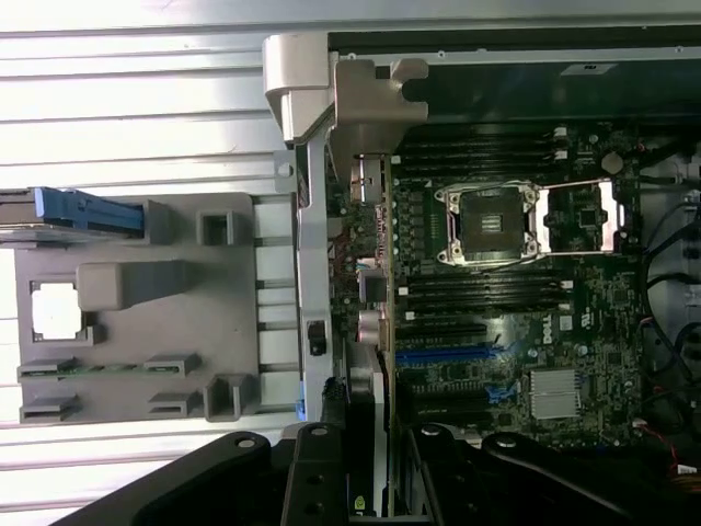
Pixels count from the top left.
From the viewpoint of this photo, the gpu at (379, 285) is 146 mm away.
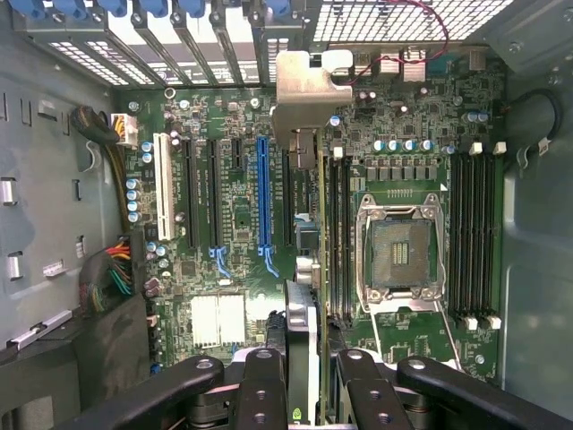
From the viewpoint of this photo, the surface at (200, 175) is 294 mm away.
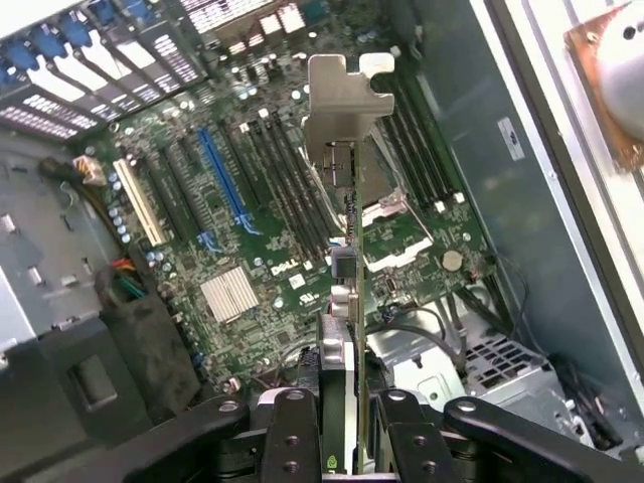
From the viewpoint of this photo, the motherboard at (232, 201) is 371 mm away.
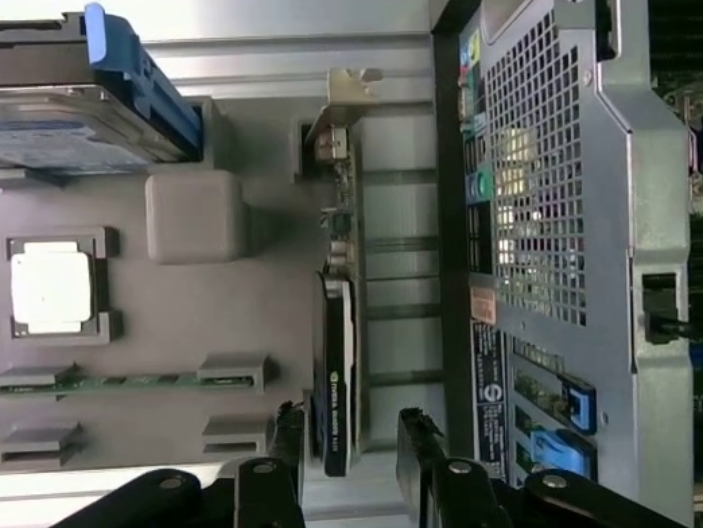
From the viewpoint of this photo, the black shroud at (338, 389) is 232 mm away.
